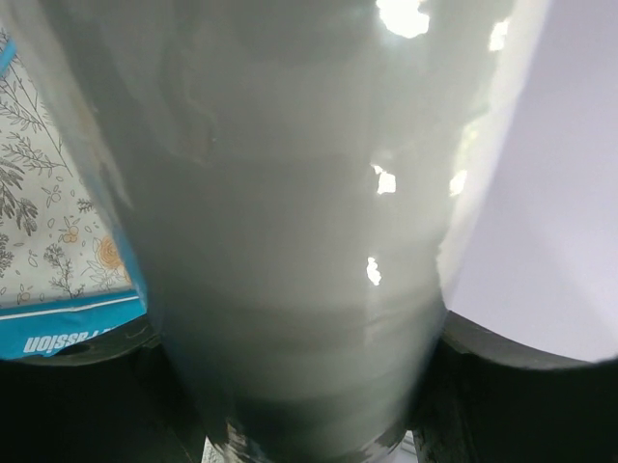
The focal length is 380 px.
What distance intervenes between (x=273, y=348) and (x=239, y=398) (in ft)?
0.06

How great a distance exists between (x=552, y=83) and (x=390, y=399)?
51.0cm

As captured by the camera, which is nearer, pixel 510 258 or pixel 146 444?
pixel 146 444

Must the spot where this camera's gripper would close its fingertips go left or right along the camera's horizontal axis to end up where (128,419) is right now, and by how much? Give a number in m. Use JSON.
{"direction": "left", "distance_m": 0.031}

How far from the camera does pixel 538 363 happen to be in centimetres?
6.5

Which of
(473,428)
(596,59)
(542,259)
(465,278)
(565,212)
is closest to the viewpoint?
(473,428)

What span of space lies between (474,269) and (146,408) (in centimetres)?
63.3

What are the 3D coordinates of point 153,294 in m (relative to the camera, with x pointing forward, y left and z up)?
(0.068, 0.028, -0.011)

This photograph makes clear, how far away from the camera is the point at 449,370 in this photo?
0.262ft

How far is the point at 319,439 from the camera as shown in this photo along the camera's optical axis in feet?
0.26

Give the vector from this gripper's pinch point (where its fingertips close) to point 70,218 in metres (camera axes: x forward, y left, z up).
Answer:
(0.215, 0.232, 0.035)

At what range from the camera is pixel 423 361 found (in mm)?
84

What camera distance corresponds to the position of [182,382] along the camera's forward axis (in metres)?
0.09

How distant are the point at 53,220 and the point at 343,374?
0.38 metres

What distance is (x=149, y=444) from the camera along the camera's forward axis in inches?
3.04

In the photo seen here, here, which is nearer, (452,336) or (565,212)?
(452,336)

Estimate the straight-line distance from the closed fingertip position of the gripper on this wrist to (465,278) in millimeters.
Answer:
566

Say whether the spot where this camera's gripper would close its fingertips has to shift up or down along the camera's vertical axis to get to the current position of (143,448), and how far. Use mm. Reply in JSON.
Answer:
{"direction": "down", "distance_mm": 24}

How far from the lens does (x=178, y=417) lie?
0.305 feet

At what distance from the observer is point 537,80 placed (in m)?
0.46

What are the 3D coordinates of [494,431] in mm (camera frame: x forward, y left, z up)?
(61, -30, -32)

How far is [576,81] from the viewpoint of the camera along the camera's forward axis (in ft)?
1.44

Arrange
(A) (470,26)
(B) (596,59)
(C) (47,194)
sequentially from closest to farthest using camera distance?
(A) (470,26), (C) (47,194), (B) (596,59)

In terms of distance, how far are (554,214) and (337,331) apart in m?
0.57

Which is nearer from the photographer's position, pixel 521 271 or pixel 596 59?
pixel 596 59

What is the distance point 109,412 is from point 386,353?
4.9 cm

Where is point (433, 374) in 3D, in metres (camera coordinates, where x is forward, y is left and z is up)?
(0.090, -0.029, -0.034)
